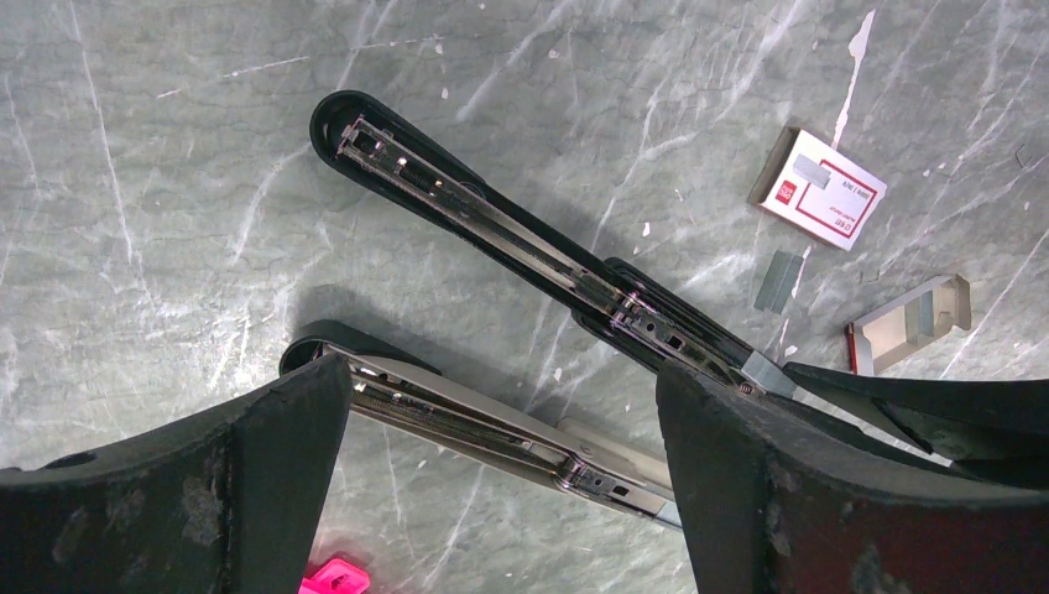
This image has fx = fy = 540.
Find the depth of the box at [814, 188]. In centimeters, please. 26.0 centimetres
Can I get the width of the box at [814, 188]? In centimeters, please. 3.9 centimetres
